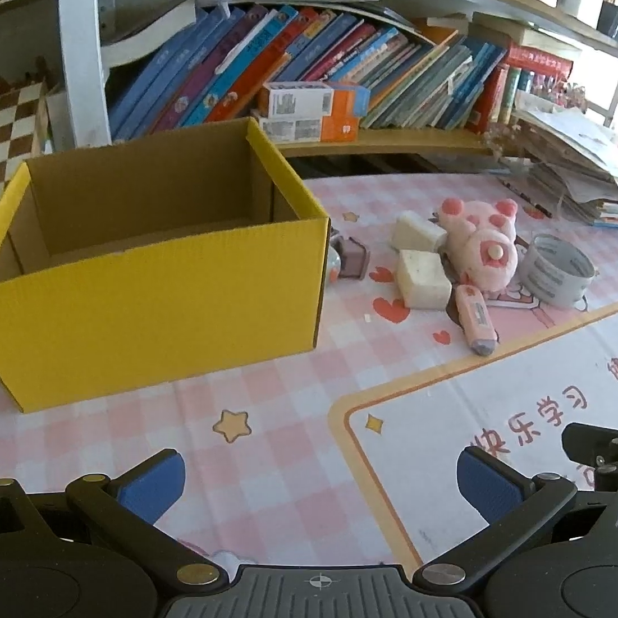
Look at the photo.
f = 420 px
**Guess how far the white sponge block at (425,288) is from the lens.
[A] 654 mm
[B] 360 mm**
B

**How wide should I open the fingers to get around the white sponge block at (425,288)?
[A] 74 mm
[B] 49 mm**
B

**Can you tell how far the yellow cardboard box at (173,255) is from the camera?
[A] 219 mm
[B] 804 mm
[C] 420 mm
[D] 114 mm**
A

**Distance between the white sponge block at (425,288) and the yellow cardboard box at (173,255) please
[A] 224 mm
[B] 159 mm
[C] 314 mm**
A

